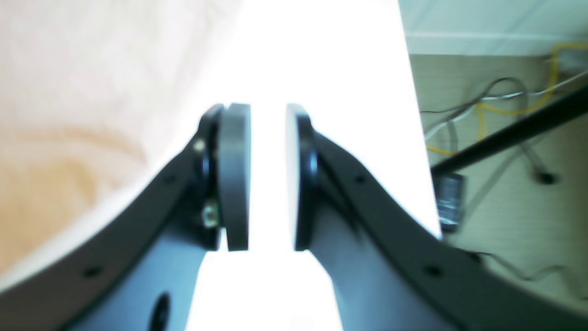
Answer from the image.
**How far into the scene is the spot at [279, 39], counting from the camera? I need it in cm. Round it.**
30 cm

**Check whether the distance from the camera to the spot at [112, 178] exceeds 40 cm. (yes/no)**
no

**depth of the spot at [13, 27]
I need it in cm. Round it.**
26 cm

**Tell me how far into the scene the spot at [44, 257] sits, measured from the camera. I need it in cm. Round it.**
21 cm

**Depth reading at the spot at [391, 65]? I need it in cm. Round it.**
31 cm

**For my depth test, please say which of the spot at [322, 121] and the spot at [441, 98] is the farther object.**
the spot at [441, 98]

